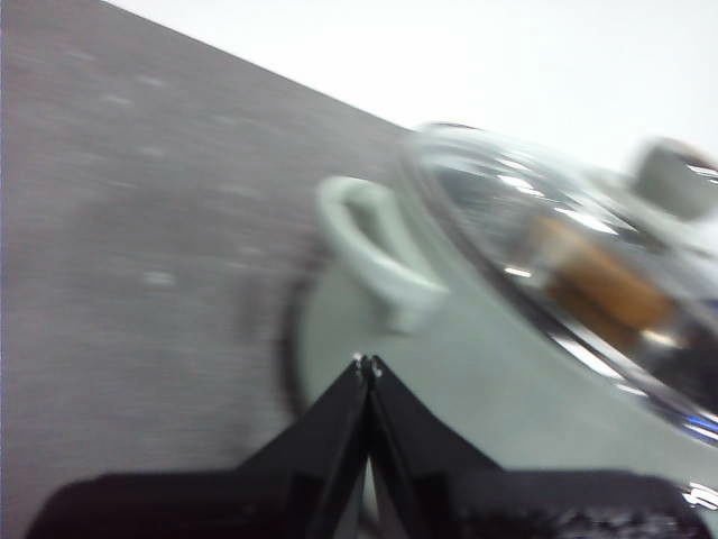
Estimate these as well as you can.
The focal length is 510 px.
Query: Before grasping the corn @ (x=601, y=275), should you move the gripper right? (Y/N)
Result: Y
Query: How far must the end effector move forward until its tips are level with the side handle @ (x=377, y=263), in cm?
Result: Approx. 5.4 centimeters
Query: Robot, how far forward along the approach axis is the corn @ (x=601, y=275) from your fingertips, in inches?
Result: Approx. 3.7 inches
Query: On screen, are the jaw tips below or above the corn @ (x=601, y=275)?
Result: Below
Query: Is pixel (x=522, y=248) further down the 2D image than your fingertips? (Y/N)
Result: N
